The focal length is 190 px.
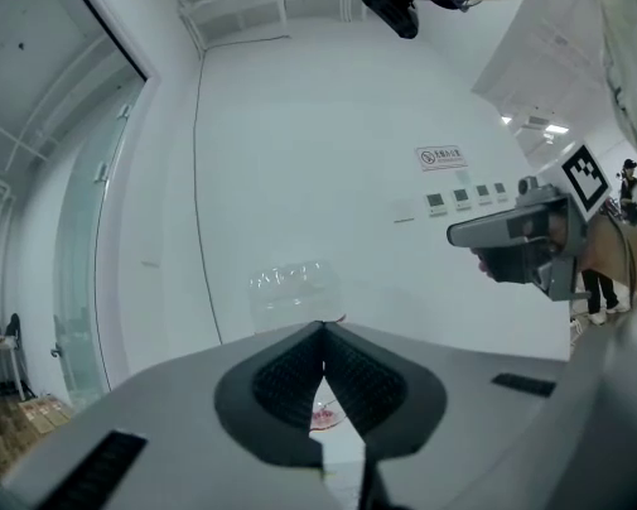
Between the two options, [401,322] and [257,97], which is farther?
[257,97]

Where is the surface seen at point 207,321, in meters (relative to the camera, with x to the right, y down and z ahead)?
(-0.407, 0.255, 0.641)

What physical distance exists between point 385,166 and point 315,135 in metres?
0.328

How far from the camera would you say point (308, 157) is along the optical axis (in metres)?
0.714

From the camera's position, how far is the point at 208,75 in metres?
0.829

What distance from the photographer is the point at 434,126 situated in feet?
2.379

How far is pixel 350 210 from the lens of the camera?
0.683 meters

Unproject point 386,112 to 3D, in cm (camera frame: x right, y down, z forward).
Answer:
(33.6, -67.5, 73.8)

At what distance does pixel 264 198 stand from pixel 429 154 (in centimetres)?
74.4

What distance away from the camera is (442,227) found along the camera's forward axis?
0.666 meters

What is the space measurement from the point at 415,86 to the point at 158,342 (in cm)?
175.1

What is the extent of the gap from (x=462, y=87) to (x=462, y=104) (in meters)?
0.202

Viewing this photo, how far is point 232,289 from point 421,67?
1647 millimetres

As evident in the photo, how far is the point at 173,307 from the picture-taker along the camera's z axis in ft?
2.120

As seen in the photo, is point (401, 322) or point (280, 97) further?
point (280, 97)

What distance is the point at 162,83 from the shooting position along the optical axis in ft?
1.914

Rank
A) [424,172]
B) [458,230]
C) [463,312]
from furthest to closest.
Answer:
[424,172]
[463,312]
[458,230]

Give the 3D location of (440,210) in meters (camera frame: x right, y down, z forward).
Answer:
(0.492, -0.168, 0.675)

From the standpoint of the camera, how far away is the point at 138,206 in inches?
22.01

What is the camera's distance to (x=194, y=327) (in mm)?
637

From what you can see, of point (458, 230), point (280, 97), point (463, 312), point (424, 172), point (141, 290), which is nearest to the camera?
point (458, 230)

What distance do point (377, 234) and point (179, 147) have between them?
1.036m

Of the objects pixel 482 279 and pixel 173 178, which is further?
pixel 173 178
